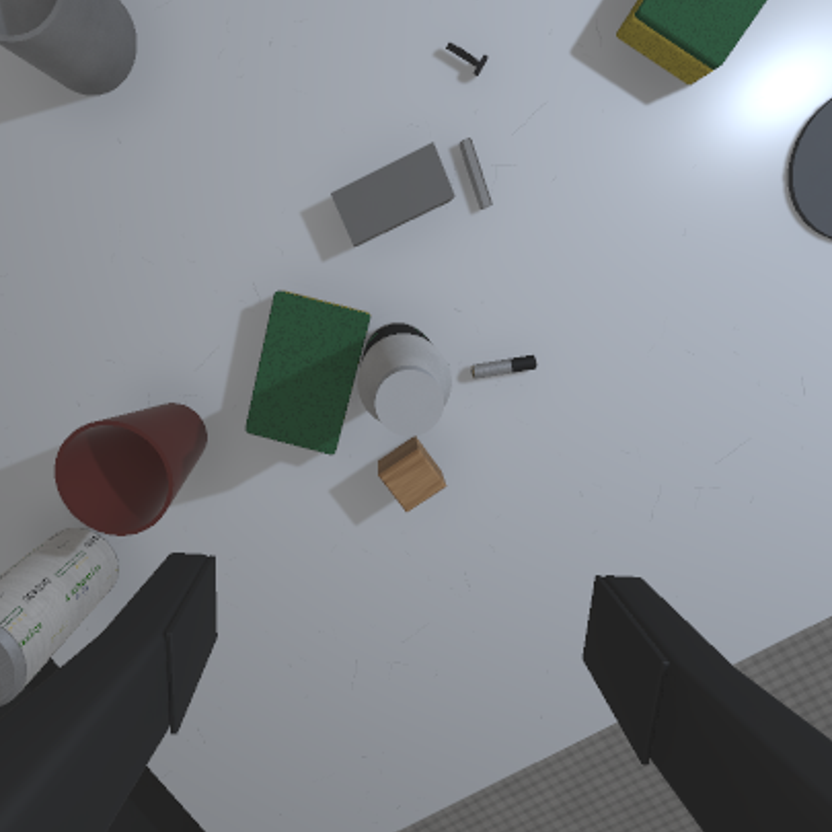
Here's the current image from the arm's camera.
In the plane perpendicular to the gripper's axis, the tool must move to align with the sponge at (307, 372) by 0.049 meters left and 0.004 meters up.
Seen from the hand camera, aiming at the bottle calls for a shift up.
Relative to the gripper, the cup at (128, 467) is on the left.
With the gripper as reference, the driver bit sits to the right.
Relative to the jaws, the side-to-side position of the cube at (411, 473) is 0.025 meters right.
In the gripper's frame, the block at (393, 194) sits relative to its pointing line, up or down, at 0.123 meters up.
